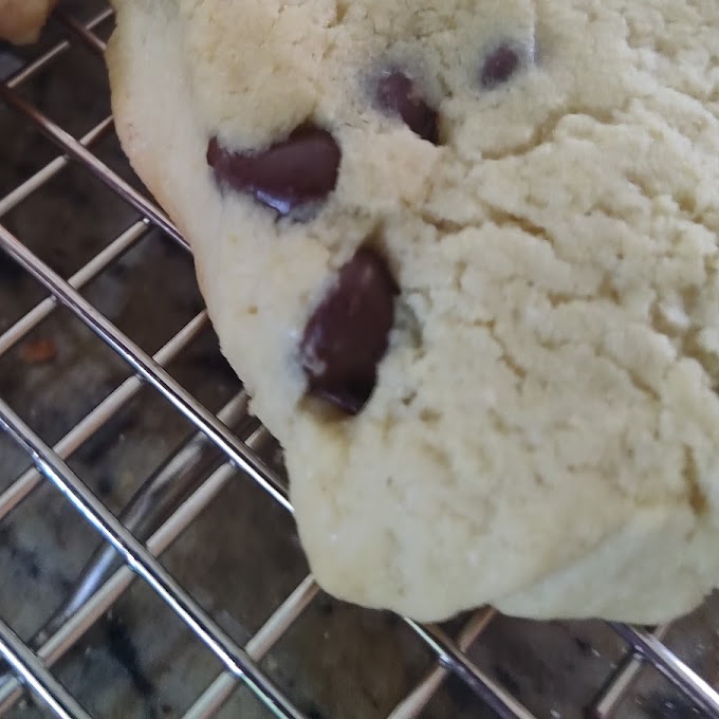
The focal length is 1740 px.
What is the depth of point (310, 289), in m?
0.140
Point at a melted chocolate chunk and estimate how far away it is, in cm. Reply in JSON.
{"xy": [351, 332], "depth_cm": 13.8}
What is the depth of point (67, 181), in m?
0.174
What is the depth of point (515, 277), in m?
0.138
